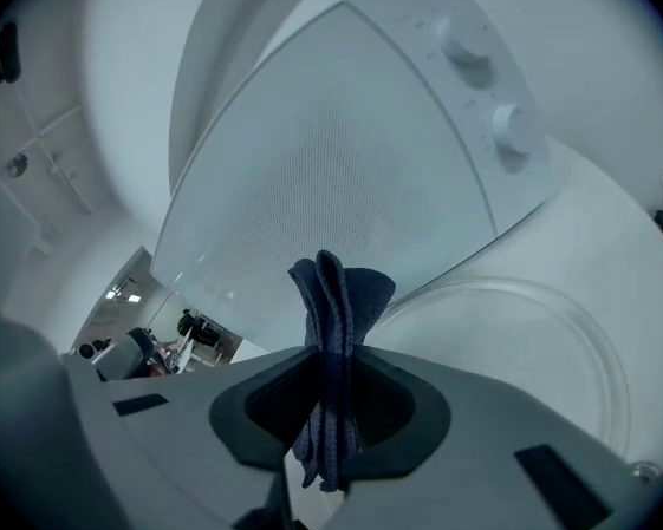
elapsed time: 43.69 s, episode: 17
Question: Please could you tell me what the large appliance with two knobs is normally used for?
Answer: Heating food

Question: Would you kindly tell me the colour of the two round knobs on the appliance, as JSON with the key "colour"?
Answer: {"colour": "white"}

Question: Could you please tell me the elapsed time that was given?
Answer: 43.69 s

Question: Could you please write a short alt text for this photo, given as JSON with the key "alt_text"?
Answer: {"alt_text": "A gripper holds a folded dark blue cloth in front of a white microwave, with a round glass plate on the white surface beside it."}

Question: Say the depth of pixel x=325, y=113. I need it in cm. Tell me briefly.
Answer: The camera is 9.5cm from pixel x=325, y=113.

